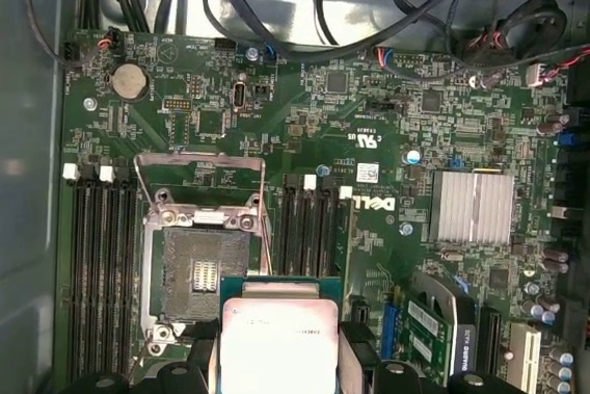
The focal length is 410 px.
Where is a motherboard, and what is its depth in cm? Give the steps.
Location: (374, 179)
Endpoints: (60, 208), (551, 223)
Apparent size = √((551 − 60)² + (223 − 208)²) = 491 px
Physical size ≈ 30.4 cm
Depth = focal length × physical size ÷ apparent size = 410 × 30.4 ÷ 491 = 25.4 cm
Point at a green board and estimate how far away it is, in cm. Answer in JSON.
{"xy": [344, 120], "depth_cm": 25.1}
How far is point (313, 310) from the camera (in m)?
0.144
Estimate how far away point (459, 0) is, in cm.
25.6
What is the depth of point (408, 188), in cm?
25.2
